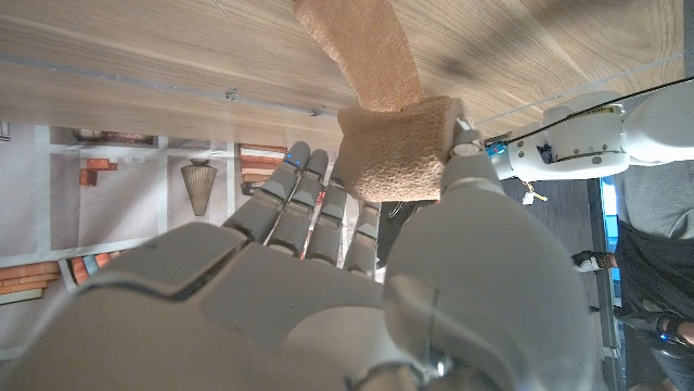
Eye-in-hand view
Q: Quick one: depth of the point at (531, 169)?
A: 12.5 inches.
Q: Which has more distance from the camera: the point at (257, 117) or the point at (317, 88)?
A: The point at (257, 117).
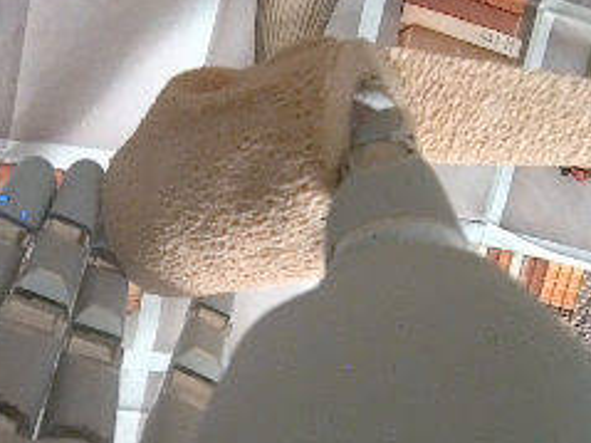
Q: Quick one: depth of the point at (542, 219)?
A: 25.1 inches.
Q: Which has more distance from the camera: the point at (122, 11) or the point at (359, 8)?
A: The point at (359, 8).
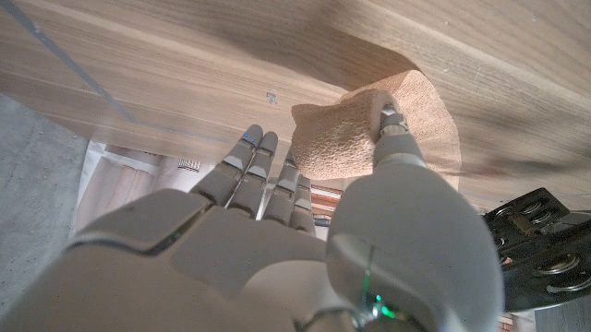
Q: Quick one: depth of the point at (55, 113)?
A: 17.6 inches.
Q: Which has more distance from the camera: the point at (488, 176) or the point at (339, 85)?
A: The point at (488, 176).
